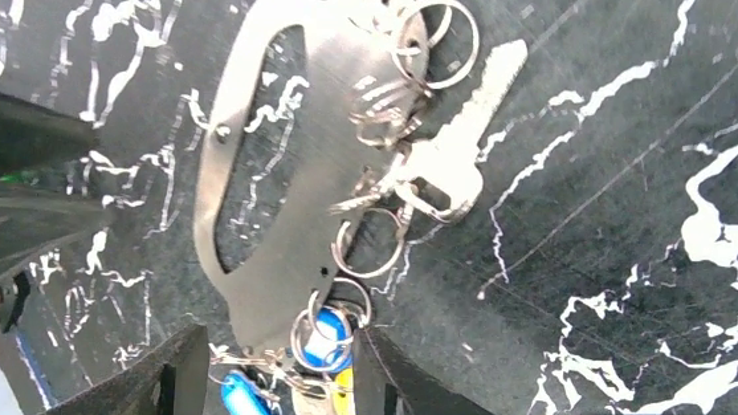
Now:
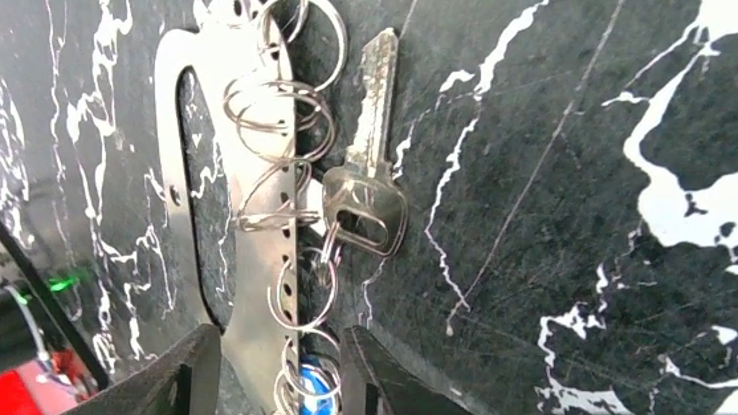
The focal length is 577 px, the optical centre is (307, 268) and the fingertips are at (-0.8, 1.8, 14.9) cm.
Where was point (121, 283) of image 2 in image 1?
[100, 193]
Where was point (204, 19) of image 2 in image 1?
out of view
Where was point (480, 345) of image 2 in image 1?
[506, 311]
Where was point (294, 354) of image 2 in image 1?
[319, 302]
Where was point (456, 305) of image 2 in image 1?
[496, 276]
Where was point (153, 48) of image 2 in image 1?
out of view
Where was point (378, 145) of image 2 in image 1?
[474, 133]
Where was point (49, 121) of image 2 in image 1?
[68, 11]
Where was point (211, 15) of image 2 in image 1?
out of view
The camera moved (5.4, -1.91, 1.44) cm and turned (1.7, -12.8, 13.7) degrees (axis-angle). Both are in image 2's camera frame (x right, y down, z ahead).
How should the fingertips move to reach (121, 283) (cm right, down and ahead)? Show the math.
Match in image 1: (100, 193)
Lens distortion: small
Corrected for the turn = (100, 193) rotated by (-1.7, 12.8, -13.7) degrees = (227, 247)
Parallax in x = 227 − 121 = 106 px
Pixels from centre = 227 − 307 = -80 px
Depth = (focal length × move right − pixels from centre × move ahead) / parallax = (577 × 5.4 − (-80) × 1.44) / 106 = (3115.8 − (-115.2)) / 106 = 3231 / 106 = 30.5 cm
Right of the camera = (x − centre x) × depth / focal length = (121 − 307) × 30.5 / 577 = -9.8 cm
Down from the camera = (y − centre y) × depth / focal length = (283 − 268) × 30.5 / 577 = 0.8 cm
Offset = (right, down, depth) − fingertips = (-9.8, 0.8, 30.5) − (-0.8, 1.8, 14.9) = (-9.0, -1.0, 15.6) cm
Between the fingers? no
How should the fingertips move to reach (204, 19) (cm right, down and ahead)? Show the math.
Match in image 1: out of view, so can't triangulate
Depth by eye ≈ 16.4 cm
Right of the camera = (x − centre x) × depth / focal length = (204 − 307) × 16.4 / 577 = -2.9 cm
Down from the camera = (y − centre y) × depth / focal length = (19 − 268) × 16.4 / 577 = -7.1 cm
Offset = (right, down, depth) − fingertips = (-2.9, -7.1, 16.4) − (-0.8, 1.8, 14.9) = (-2.1, -8.9, 1.5) cm
Between the fingers? no
